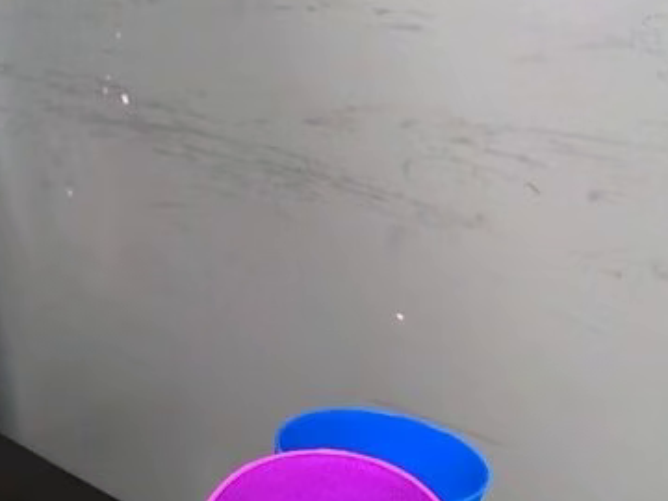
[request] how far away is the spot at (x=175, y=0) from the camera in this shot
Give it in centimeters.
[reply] 67.4 centimeters
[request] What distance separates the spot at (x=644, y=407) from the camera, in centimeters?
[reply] 56.7 centimeters
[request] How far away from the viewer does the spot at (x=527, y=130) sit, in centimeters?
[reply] 55.8 centimeters
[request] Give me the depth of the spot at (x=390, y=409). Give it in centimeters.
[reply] 67.7 centimeters
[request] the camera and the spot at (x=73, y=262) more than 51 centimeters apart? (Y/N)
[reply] Y
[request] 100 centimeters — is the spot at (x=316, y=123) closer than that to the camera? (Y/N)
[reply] Y
